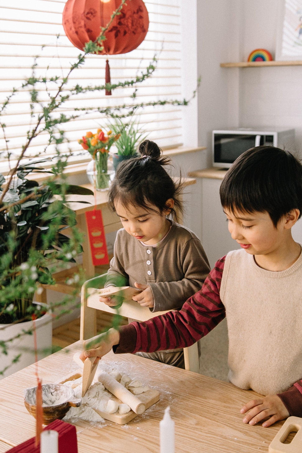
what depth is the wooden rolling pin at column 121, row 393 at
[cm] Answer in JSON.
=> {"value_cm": 144.1}
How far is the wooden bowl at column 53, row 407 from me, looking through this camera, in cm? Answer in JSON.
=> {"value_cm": 135.7}
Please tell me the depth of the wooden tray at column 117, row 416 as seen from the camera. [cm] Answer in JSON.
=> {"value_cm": 138.9}
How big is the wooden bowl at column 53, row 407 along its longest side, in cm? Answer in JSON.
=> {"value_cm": 10.9}
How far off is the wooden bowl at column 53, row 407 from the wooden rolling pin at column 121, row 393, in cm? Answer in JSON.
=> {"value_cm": 15.2}
